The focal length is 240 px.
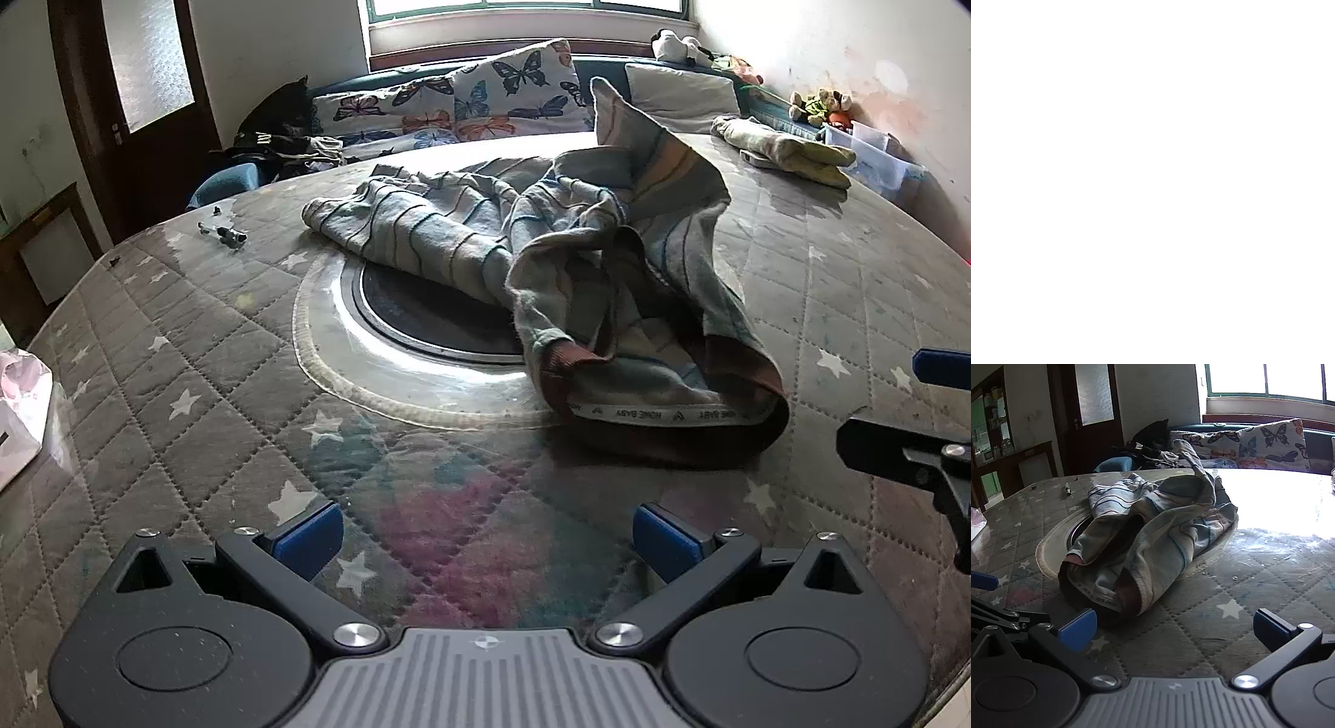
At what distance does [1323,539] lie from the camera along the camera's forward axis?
0.283 metres

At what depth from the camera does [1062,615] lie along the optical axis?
221mm

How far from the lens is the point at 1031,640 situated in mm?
77

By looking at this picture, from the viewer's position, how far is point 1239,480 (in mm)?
537

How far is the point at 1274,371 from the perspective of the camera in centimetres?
198.6

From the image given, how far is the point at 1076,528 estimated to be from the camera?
15.20 inches

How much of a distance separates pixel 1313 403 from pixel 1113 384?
2.169 m

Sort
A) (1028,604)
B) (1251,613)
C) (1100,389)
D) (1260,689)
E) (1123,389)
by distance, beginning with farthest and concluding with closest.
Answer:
1. (1100,389)
2. (1123,389)
3. (1028,604)
4. (1251,613)
5. (1260,689)

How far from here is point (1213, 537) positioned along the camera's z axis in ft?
0.963

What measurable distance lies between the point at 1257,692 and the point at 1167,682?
24 mm

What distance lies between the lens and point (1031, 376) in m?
1.850

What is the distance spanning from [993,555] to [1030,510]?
7.83 inches

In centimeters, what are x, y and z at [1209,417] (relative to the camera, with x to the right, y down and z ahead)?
(52.3, -123.8, 205.9)

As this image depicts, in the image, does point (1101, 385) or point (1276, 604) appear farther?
point (1101, 385)

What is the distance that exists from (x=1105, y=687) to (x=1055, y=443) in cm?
256.2

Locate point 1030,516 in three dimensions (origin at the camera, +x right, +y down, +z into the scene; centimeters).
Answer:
(-27.5, -6.7, 48.8)

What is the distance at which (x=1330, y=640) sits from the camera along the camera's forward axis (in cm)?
7.0

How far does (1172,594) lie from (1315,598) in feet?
0.475

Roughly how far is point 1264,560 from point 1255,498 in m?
0.216

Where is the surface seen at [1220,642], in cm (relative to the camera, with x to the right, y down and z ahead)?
(5.2, 7.7, 17.7)

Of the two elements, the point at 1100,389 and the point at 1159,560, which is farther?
the point at 1100,389

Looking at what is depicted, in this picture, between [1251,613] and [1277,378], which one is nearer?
[1251,613]

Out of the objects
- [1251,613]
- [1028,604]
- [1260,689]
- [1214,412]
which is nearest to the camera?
[1260,689]
